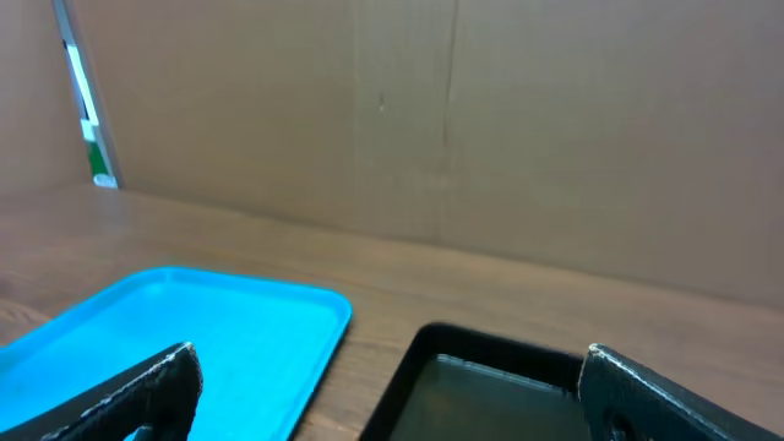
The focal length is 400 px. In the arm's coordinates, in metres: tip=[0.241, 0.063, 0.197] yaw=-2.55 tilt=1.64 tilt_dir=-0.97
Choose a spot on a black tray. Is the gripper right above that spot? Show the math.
Black tray: pixel (490, 380)
Spot straight below the gripper: below the image
Gap right in the image: about 0.101 m
Gap up in the image: about 0.217 m
Image right, in the arm's axes = (cos(yaw), sin(yaw)) = (cos(-2.55), sin(-2.55)) = (-0.830, -0.558)
Image up, in the arm's axes = (-sin(yaw), cos(yaw)) = (0.558, -0.830)
Move = gap right * image right + gap up * image up = 0.101 * (-0.830, -0.558) + 0.217 * (0.558, -0.830) = (0.037, -0.236) m
Target = tip + move = (0.241, 0.063) + (0.037, -0.236) = (0.278, -0.173) m
Distance to move = sqrt(0.037^2 + (-0.236)^2) = 0.239 m
Lined up (within 0.02 m)? 0.239 >= 0.02, so no
